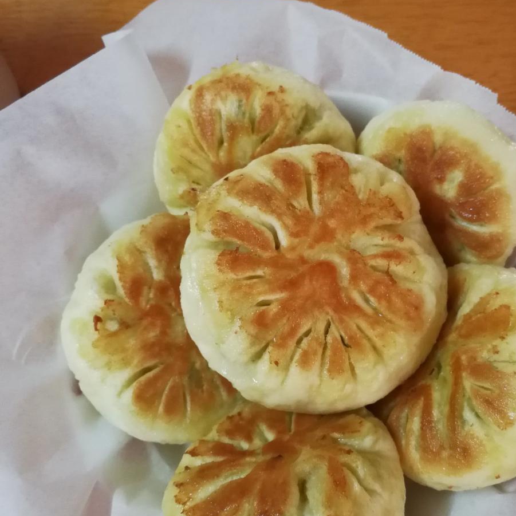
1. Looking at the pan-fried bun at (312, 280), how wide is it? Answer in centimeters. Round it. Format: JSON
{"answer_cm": 8}
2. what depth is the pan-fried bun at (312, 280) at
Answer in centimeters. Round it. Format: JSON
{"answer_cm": 30}
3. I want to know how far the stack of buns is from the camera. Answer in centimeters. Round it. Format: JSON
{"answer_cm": 30}
